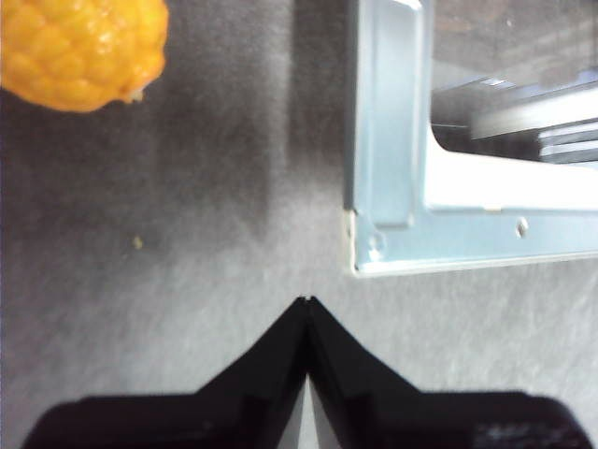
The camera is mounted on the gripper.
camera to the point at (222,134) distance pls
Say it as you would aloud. sixteen centimetres
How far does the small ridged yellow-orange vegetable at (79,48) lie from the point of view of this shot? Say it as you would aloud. ten centimetres
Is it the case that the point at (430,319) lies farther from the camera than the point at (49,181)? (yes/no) yes
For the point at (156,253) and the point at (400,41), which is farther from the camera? the point at (156,253)
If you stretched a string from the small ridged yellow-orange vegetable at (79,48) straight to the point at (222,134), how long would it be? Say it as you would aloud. six centimetres
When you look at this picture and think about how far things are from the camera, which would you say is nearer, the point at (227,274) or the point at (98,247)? the point at (98,247)
